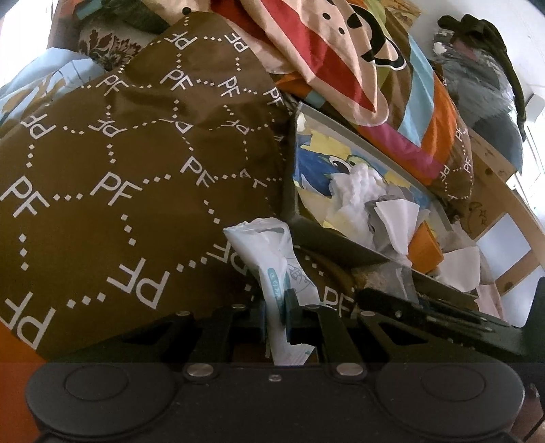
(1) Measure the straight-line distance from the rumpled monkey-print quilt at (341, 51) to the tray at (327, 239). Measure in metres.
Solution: ~0.341 m
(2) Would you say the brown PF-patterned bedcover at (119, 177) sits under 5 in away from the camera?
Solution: No
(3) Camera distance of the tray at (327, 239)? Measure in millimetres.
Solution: ~221 mm
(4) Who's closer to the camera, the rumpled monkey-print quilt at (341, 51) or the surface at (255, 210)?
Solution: The surface at (255, 210)
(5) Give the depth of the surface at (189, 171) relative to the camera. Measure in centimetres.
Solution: ~20.9 cm
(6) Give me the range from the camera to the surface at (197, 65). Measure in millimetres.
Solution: ~252 mm
